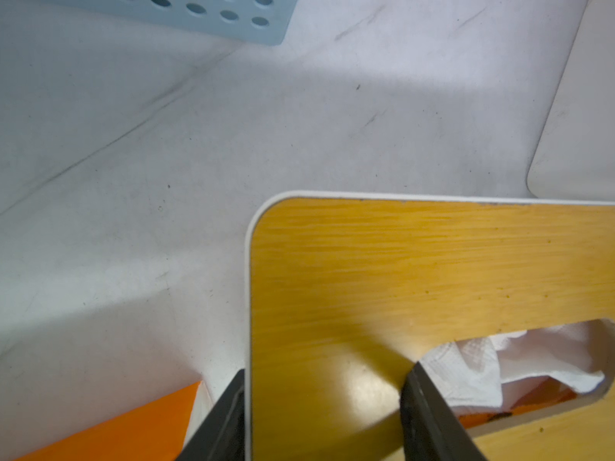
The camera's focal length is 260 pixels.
Seen from the camera, the point at x=92, y=433 lies at a depth of 5.3 inches.
The straight-line distance between the point at x=92, y=433 and the point at x=550, y=179 is 13.4 inches.
The point at x=179, y=263 appears at a camera distance of 5.7 inches.
The range from the camera to the point at x=591, y=92 is 7.8 inches.
The z-distance from the camera to the point at x=550, y=179 is 8.0 inches.
